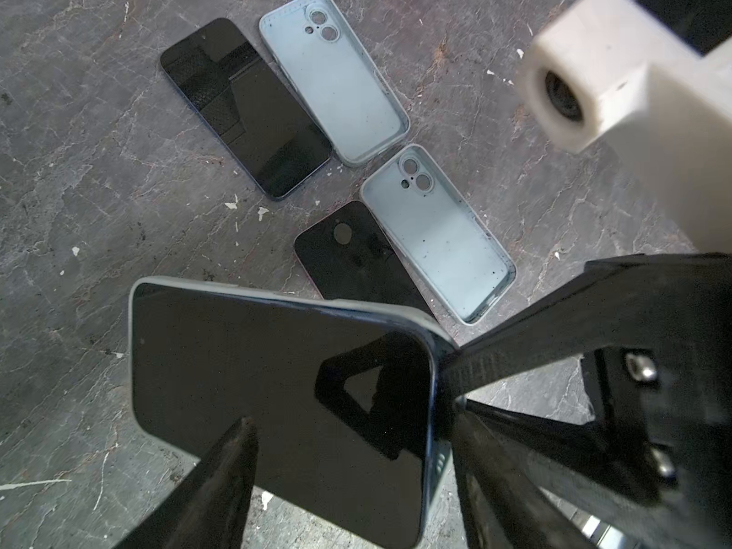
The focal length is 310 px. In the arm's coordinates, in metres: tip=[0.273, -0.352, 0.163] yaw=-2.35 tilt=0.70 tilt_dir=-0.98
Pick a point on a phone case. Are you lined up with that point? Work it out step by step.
Phone case: at (321, 56)
Going straight down, the gripper lands at: (347, 424)
Offset right in the picture ≈ -0.005 m
Offset up in the picture ≈ 0.263 m
Picture right, in the arm's axes = (cos(yaw), sin(yaw)) = (cos(-2.35), sin(-2.35)) = (-0.703, -0.711)
Picture up, in the arm's axes = (-sin(yaw), cos(yaw)) = (0.711, -0.703)
Move = offset right · picture right + offset up · picture up = -0.005 · (-0.703, -0.711) + 0.263 · (0.711, -0.703) = (0.191, -0.181) m
Goal = tip + move = (0.273, -0.352) + (0.191, -0.181) = (0.464, -0.533) m
Distance to move = √(0.191² + (-0.181)²) = 0.263 m
Lined up (within 0.02 m)? 0.263 ≥ 0.02, so no
